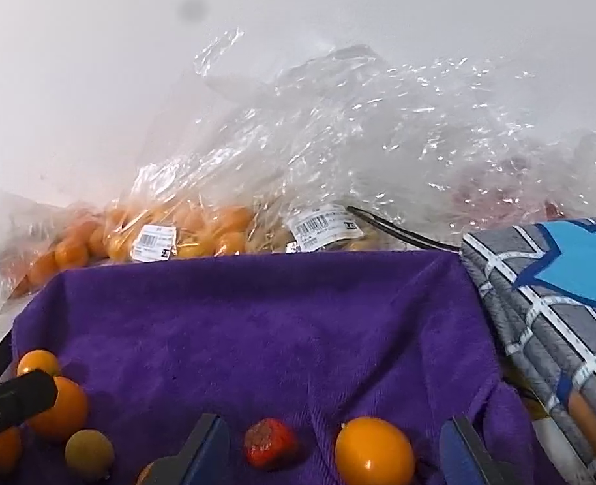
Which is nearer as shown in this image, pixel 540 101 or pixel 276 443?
pixel 276 443

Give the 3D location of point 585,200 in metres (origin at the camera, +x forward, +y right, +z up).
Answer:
(0.298, 0.257, 0.051)

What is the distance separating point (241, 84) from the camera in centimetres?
38.9

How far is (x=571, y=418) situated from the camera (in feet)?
0.470

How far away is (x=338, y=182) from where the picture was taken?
1.144 ft

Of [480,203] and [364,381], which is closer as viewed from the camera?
[364,381]

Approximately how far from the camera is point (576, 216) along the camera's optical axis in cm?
28.6

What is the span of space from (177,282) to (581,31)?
464mm

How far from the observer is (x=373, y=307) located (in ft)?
0.809

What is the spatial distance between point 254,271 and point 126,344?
107mm

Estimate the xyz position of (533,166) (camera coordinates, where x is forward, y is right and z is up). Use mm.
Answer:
(320, 211, 79)

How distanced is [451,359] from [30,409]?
199mm

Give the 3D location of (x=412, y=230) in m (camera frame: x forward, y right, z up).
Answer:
(0.300, 0.087, 0.011)

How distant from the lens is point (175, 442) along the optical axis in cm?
18.1

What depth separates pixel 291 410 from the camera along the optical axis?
19.1cm

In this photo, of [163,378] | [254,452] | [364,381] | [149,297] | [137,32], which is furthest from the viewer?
[137,32]

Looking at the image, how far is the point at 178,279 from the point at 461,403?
21.6cm

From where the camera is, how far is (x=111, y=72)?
0.402 metres

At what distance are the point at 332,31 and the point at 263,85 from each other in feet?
0.288

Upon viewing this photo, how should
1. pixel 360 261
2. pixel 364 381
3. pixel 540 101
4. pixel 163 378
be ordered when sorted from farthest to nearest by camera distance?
1. pixel 540 101
2. pixel 360 261
3. pixel 163 378
4. pixel 364 381

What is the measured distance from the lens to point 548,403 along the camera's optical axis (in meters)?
0.160

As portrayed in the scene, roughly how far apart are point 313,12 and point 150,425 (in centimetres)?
37.7

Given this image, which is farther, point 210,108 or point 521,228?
point 210,108
